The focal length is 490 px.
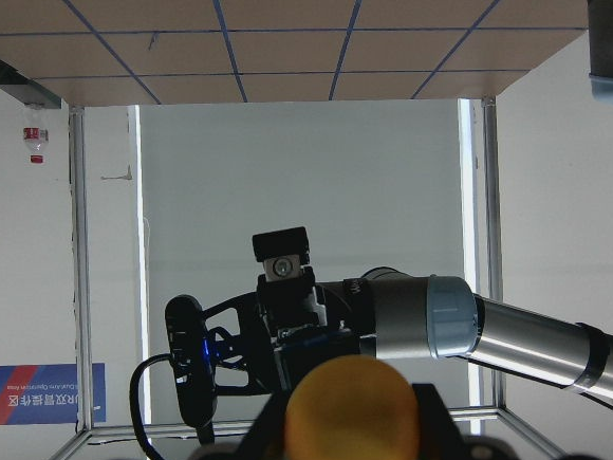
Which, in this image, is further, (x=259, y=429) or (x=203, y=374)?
(x=203, y=374)

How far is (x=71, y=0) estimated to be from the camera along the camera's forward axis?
2.623ft

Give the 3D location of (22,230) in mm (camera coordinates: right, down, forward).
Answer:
(-1389, 0, 2424)

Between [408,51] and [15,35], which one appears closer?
[15,35]

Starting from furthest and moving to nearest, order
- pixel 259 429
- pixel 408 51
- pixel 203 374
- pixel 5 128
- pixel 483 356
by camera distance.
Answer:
pixel 5 128 → pixel 408 51 → pixel 483 356 → pixel 203 374 → pixel 259 429

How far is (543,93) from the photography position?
96.13 inches

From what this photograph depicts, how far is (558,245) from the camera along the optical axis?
8.046 ft

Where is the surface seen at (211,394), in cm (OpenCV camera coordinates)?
(-6.3, 11.1, 32.9)

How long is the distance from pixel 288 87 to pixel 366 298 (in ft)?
3.143

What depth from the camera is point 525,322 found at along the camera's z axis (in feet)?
1.735

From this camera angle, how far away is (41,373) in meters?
2.422

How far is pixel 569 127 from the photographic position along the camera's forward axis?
2.444 metres

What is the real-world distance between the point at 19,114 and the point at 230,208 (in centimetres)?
112.1

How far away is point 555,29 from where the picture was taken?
38.07 inches

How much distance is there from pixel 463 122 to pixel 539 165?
438mm

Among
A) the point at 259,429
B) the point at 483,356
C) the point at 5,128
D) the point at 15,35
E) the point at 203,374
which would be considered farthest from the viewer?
the point at 5,128

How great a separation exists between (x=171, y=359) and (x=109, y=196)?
233.2 cm

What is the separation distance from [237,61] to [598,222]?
214.5 cm

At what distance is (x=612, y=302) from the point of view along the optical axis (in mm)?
2457

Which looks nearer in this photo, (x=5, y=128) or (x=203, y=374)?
(x=203, y=374)

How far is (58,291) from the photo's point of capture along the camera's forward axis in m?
2.427

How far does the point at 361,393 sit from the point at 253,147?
239.2cm

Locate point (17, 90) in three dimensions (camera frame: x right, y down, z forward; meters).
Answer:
(-0.737, -0.356, 1.266)
